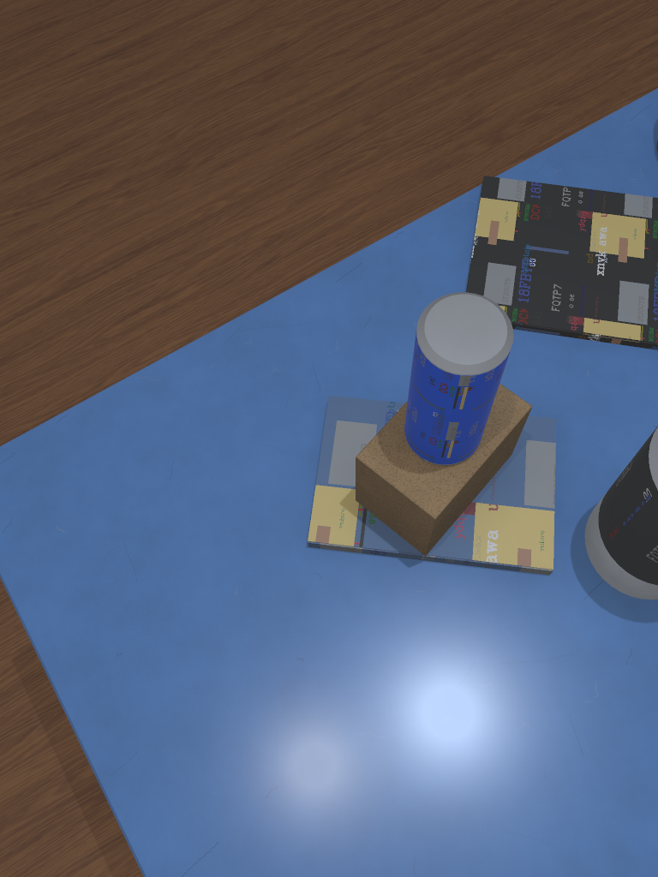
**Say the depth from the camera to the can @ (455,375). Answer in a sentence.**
The photo places the can @ (455,375) at a depth of 449mm.

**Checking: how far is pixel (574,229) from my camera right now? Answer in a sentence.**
Relative to the camera, pixel (574,229) sits at a depth of 755mm.

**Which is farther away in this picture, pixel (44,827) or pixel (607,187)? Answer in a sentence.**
Between pixel (44,827) and pixel (607,187), the object deeper in the scene is pixel (44,827).

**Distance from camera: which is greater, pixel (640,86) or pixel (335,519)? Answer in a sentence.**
From the camera's viewpoint, the farther of pixel (640,86) and pixel (335,519) is pixel (640,86).

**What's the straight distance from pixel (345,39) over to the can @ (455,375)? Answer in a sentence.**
From pixel (345,39) to the can @ (455,375) it is 1886mm.

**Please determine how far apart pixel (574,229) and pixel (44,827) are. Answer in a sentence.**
The vector from pixel (574,229) to pixel (44,827) has a length of 1225mm.

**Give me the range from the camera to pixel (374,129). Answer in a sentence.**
In this image, the depth of pixel (374,129) is roughly 1948mm.

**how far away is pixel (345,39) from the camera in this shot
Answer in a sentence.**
The distance between the lens and pixel (345,39) is 2073mm.

